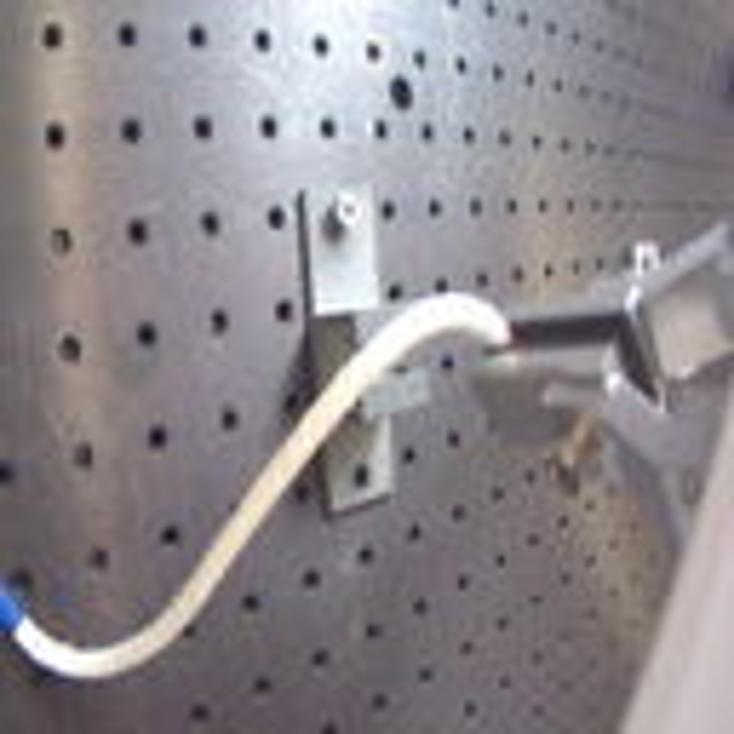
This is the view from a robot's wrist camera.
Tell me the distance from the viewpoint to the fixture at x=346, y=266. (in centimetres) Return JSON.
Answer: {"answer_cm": 21.6}
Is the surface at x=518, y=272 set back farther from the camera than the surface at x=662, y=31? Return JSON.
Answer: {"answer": false}
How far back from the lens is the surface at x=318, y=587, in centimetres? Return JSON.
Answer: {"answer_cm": 21.5}
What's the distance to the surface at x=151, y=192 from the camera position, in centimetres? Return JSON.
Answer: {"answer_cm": 17.7}
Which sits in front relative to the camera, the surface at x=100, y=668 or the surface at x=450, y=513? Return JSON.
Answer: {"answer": "surface at x=100, y=668"}
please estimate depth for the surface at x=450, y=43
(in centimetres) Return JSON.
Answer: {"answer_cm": 25.1}
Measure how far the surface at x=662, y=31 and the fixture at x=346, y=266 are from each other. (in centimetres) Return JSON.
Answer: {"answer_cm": 32.0}
